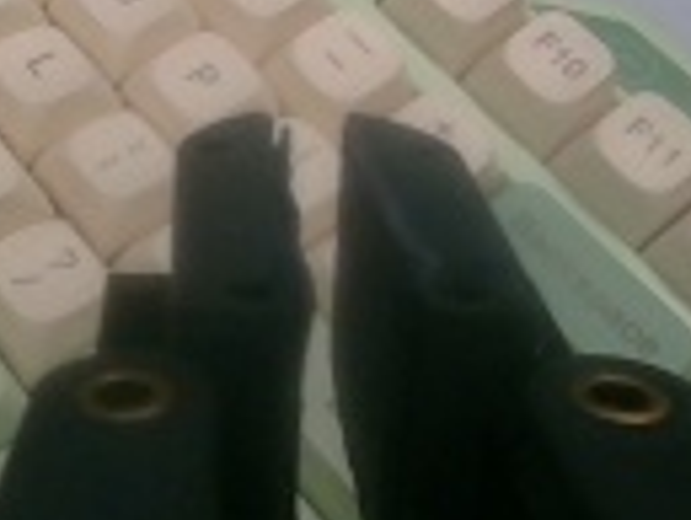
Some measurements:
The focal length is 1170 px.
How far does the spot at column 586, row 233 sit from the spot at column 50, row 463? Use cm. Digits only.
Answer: 11.4
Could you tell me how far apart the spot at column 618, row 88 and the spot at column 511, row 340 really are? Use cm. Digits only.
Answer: 11.8
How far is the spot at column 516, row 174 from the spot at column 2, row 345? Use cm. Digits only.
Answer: 7.9
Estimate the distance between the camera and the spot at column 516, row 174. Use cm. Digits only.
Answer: 17.5
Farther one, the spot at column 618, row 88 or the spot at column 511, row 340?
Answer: spot at column 618, row 88
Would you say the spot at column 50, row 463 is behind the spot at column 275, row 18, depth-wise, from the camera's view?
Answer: Nope
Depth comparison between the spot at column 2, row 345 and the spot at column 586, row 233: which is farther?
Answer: spot at column 586, row 233
